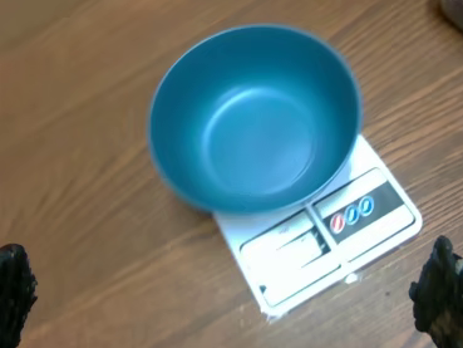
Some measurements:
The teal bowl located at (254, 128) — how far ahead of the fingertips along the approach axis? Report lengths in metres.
0.268 m.
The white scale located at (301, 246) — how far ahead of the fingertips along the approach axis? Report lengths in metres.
0.191 m.
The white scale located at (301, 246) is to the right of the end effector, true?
Yes.
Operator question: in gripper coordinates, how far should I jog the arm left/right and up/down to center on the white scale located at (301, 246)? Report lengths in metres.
The gripper should go 0.058 m right and 0.170 m down.
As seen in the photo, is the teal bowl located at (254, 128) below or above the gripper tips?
The teal bowl located at (254, 128) appears above the gripper tips in the photo.
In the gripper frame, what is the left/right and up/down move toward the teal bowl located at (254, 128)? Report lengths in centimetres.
The alignment correction needed for the teal bowl located at (254, 128) in gripper coordinates is 2.0 cm right and 9.9 cm down.
